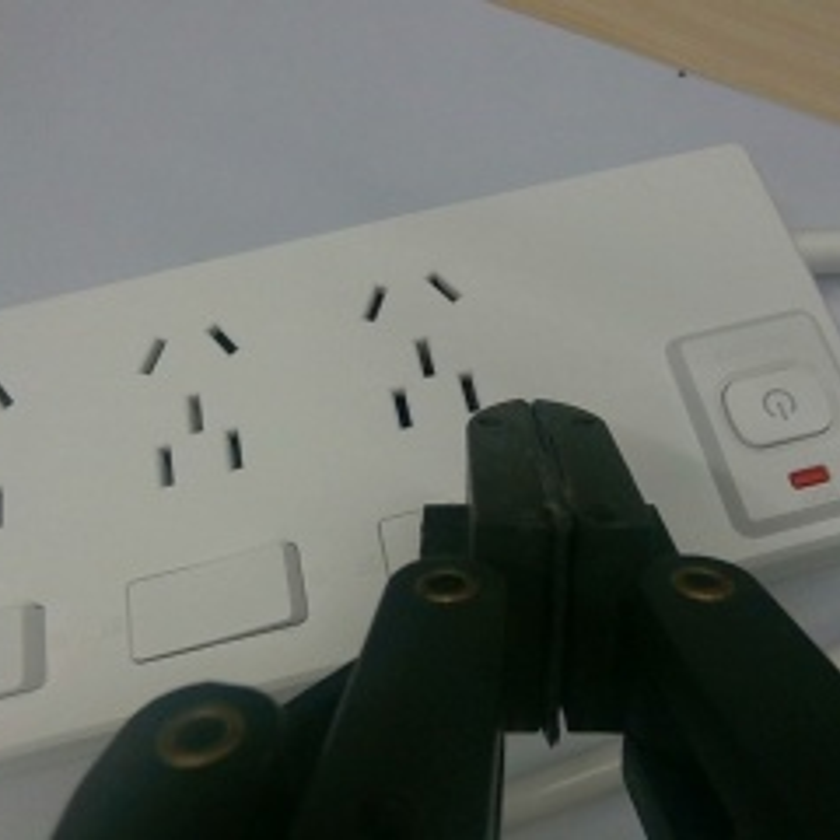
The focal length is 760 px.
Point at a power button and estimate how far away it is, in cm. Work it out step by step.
Location: (778, 404)
Edges: (728, 419), (823, 395)
Size in pixels = sqrt((823 - 728)^2 + (419 - 395)^2) = 98 px
Actual size ≈ 1.8 cm
Distance = focal length * actual size / size in pixels = 760 * 1.8 / 98 = 14.0 cm
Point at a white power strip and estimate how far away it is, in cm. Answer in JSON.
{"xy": [82, 495], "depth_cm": 13.7}
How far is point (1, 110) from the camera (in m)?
0.210
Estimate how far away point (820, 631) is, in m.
0.143
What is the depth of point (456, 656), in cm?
6.3
